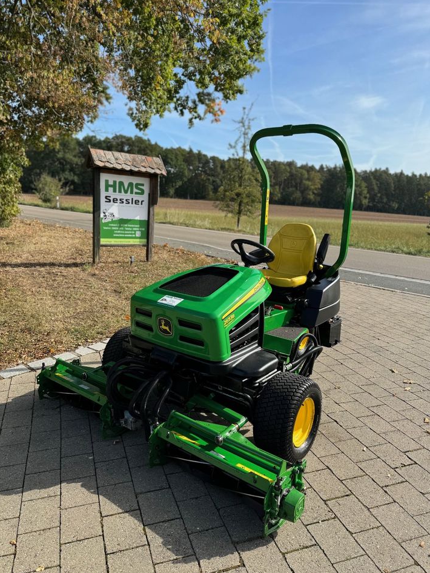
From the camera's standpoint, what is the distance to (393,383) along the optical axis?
4.04 meters

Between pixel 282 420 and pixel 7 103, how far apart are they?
644 centimetres

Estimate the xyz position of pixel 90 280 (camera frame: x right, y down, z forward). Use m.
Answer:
(-2.12, -0.10, 6.99)

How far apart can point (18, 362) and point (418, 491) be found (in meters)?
3.53

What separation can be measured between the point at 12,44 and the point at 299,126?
409 cm

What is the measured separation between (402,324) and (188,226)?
15874 millimetres

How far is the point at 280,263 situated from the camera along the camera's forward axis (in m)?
4.23

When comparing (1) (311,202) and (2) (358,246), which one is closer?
(2) (358,246)

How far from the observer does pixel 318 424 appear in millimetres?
2906

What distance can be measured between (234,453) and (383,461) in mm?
1212

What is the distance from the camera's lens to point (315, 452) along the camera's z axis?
287cm

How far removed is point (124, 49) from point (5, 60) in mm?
2881

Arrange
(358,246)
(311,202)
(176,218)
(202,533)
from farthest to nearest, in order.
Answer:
(311,202) → (176,218) → (358,246) → (202,533)

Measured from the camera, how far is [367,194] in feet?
223

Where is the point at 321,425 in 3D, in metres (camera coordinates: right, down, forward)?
(0.83, 1.09, 3.22)

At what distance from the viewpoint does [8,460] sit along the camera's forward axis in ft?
8.63

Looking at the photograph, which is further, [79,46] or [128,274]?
[128,274]

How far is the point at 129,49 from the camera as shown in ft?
25.5

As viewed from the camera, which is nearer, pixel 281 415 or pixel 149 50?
pixel 281 415

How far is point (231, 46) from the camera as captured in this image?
853 cm

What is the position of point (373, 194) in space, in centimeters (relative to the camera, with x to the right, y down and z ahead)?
(2845, -1653, 7341)

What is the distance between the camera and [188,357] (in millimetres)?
2564

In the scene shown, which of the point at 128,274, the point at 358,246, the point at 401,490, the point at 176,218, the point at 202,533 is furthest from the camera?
the point at 176,218
